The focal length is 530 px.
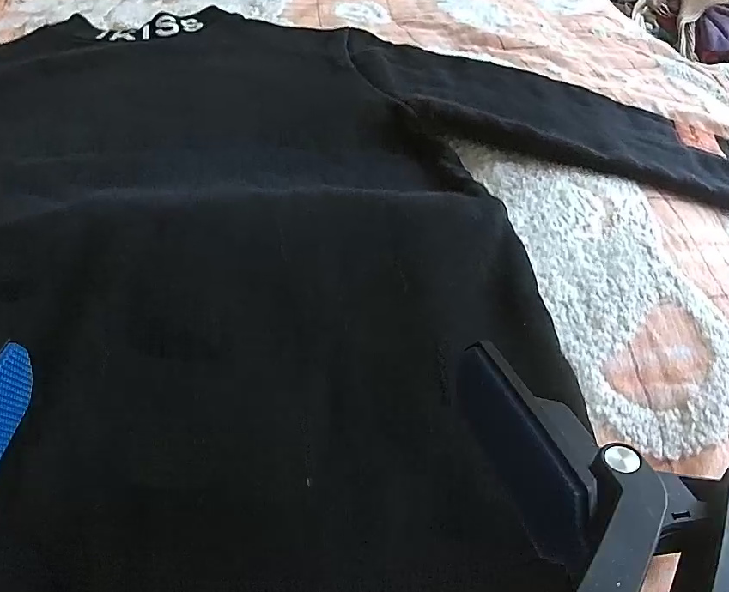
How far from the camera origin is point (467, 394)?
11.4cm

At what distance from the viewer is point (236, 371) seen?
0.579 feet

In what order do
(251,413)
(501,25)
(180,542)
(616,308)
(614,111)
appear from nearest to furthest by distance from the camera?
(180,542), (251,413), (616,308), (614,111), (501,25)

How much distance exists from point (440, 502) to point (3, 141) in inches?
11.91

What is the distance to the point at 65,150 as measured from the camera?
25.4cm

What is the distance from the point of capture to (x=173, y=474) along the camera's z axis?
154mm

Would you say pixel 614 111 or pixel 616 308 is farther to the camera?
pixel 614 111

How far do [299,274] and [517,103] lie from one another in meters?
0.225

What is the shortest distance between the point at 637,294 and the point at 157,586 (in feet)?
0.741

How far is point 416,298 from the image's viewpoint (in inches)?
7.97

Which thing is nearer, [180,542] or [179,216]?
[180,542]

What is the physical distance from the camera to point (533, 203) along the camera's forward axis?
264 millimetres

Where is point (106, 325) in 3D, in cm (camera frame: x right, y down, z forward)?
(-9.2, 1.3, 17.5)

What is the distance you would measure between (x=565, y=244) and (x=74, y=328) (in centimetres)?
21.9

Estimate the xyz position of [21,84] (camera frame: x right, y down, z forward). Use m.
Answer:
(-0.241, -0.146, 0.295)

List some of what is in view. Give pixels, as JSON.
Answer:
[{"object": "tufted bedspread", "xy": [721, 324]}]

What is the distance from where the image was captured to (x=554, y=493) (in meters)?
0.079

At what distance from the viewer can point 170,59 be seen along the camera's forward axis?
13.14 inches
